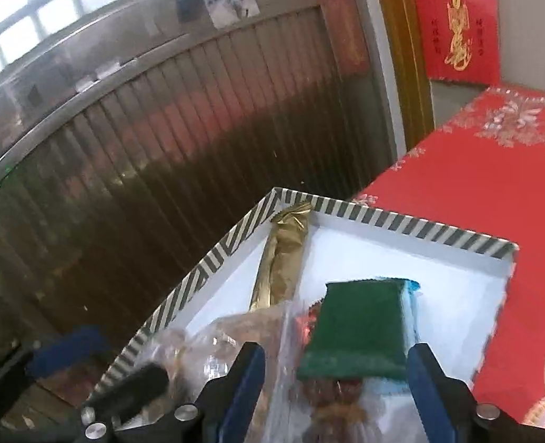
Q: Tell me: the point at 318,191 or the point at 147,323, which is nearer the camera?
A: the point at 147,323
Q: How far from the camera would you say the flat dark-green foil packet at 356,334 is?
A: 153 millimeters
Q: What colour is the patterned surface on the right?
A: It is red.
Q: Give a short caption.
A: Gripper above a box of packaged items
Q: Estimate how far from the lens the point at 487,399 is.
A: 136 millimeters
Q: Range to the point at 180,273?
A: 467 millimeters
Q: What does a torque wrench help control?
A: How tightly a bolt is turned
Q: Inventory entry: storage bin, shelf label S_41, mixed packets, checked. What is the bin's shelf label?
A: The bin's shelf label is S_41.
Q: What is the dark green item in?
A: It is in a white box with a striped rim.
